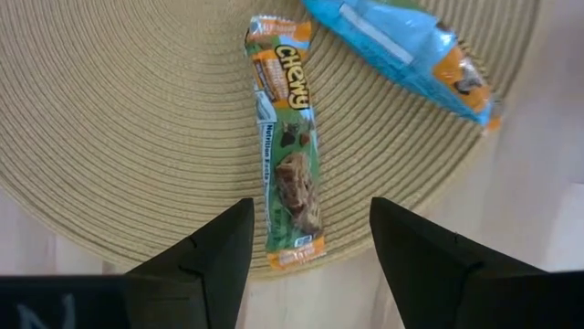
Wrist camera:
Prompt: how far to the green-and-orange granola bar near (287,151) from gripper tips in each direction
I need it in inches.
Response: left 0, up 0 and forward 2

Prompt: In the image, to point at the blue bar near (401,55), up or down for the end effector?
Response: up

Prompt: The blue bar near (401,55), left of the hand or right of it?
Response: right

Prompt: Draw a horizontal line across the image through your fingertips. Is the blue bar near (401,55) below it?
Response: no

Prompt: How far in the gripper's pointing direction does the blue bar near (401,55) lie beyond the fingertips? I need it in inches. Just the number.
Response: 2

